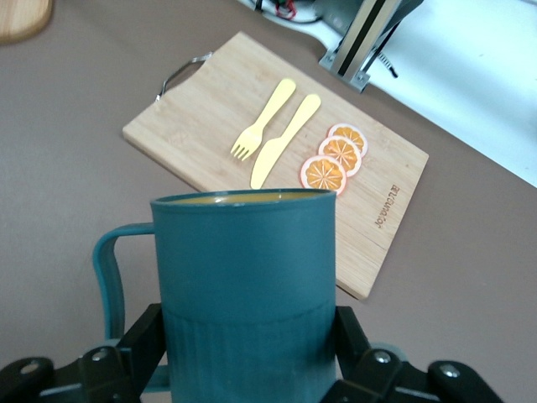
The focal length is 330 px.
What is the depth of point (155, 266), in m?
0.326
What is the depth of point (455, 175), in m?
0.478
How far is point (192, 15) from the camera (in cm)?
49.2
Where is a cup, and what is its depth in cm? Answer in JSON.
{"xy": [247, 256], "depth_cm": 11.1}
